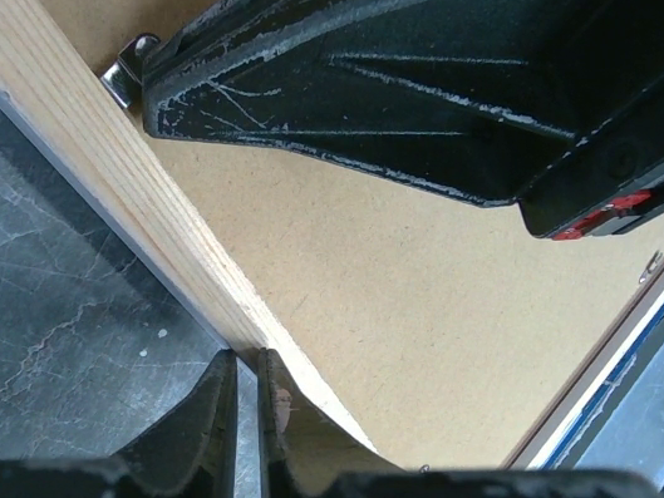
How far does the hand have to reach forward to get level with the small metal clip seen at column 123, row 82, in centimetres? 2.1 cm.
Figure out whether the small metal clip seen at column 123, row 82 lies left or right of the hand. Left.
